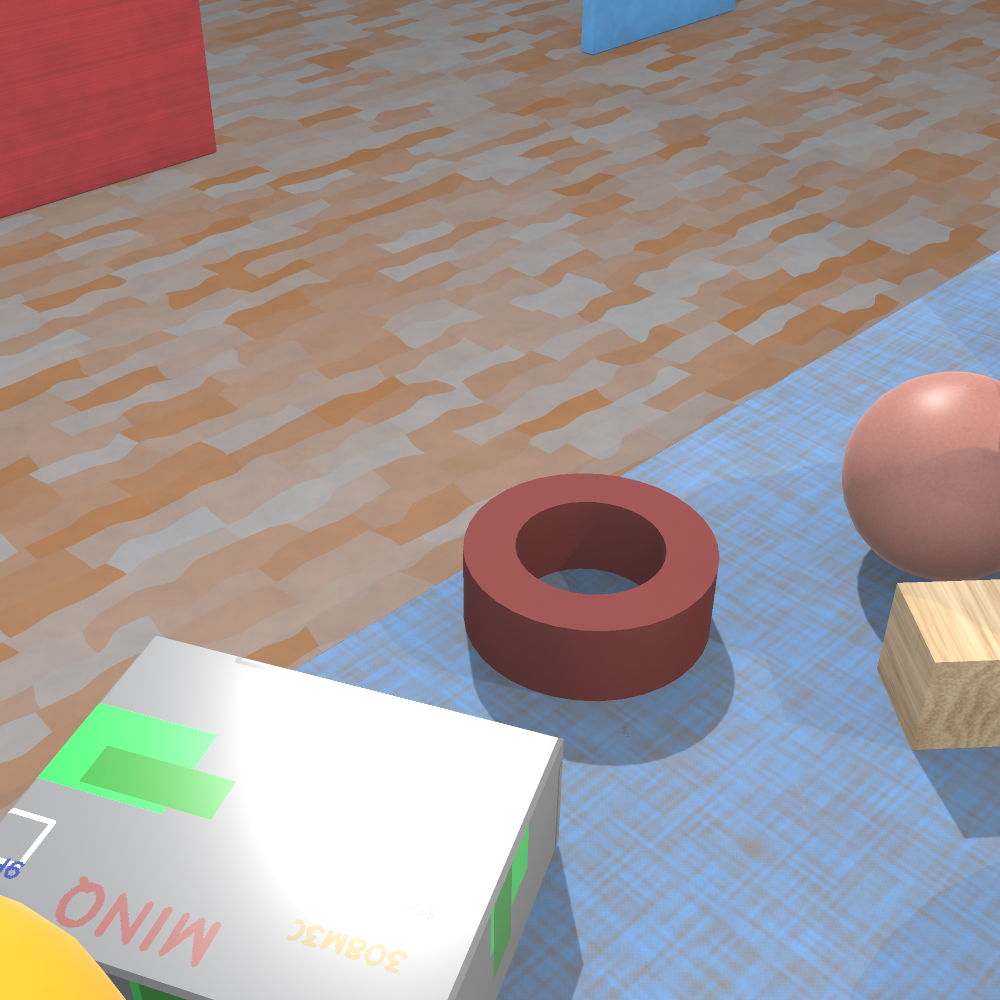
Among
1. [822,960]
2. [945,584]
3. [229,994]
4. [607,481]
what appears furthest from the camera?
[607,481]

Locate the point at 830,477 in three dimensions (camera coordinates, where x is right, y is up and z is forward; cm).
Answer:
(8.4, 0.6, 33.8)

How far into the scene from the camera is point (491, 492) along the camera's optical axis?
68.06 inches

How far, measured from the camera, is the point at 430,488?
5.691 feet

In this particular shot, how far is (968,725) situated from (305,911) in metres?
0.14

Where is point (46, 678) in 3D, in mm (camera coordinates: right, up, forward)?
(-489, -193, 1442)

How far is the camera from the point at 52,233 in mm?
2351

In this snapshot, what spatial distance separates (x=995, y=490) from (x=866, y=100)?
9.505ft

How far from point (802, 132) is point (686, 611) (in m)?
2.70

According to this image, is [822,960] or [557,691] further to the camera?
[557,691]

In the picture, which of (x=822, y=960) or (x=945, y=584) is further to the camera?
(x=945, y=584)

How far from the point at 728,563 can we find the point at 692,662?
0.04 m

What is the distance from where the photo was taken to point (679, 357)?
201.7cm

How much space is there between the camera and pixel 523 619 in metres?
0.27

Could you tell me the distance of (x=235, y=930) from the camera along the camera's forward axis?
0.20 meters

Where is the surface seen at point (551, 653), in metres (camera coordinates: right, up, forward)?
(0.010, -0.031, 0.267)

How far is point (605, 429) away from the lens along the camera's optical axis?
1.85 metres

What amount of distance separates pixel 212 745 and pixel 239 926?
37 millimetres

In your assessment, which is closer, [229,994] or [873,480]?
[229,994]

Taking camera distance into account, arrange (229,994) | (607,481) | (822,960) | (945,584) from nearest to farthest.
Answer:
(229,994) < (822,960) < (945,584) < (607,481)

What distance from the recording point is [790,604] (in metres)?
0.30

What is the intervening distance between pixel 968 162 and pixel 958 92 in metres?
0.42

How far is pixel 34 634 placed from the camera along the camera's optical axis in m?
1.50
